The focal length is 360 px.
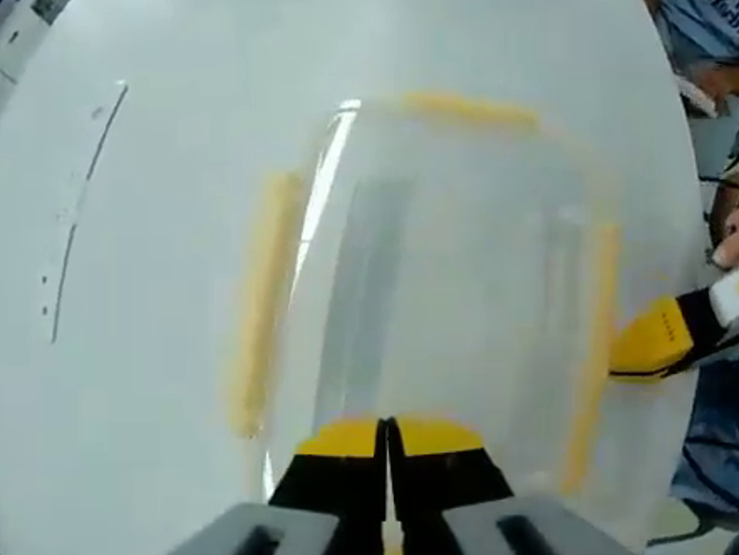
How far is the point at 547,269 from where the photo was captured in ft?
0.643

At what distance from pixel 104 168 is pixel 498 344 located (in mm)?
380

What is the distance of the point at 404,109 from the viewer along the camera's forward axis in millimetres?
225

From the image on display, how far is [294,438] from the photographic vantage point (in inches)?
8.11

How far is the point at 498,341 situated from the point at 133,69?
0.459 m

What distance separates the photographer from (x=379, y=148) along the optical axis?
0.224m

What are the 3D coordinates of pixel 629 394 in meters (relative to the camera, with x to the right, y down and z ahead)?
(0.167, 0.080, 0.175)

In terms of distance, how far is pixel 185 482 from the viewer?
213mm

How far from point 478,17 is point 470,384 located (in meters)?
0.285

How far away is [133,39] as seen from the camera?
306 millimetres

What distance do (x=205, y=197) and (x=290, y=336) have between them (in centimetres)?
12.4

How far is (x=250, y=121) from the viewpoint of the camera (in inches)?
9.63

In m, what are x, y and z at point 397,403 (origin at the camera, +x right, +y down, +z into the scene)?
(0.016, 0.074, 0.200)

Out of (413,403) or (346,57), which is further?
(346,57)

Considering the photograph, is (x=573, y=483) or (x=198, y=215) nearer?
(x=573, y=483)

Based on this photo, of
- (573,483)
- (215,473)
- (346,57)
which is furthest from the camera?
(346,57)

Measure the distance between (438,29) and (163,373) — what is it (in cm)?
34.5

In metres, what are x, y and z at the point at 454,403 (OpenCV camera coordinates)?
(0.049, 0.074, 0.194)

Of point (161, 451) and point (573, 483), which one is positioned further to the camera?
point (161, 451)

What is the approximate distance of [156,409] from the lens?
0.735ft

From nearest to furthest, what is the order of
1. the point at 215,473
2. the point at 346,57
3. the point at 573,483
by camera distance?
the point at 573,483, the point at 215,473, the point at 346,57

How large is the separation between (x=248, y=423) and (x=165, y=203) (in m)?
0.180

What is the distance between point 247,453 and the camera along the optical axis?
8.23 inches
